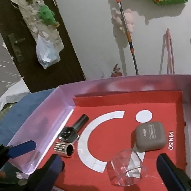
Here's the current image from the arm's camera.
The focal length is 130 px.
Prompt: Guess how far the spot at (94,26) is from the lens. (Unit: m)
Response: about 1.300 m

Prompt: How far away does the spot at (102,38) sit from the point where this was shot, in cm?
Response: about 135.8 cm

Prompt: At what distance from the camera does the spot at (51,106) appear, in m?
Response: about 0.315 m

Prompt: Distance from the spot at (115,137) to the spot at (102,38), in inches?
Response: about 52.5 in

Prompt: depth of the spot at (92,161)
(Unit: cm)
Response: about 19.6 cm

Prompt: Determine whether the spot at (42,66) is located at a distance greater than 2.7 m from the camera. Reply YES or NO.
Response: NO

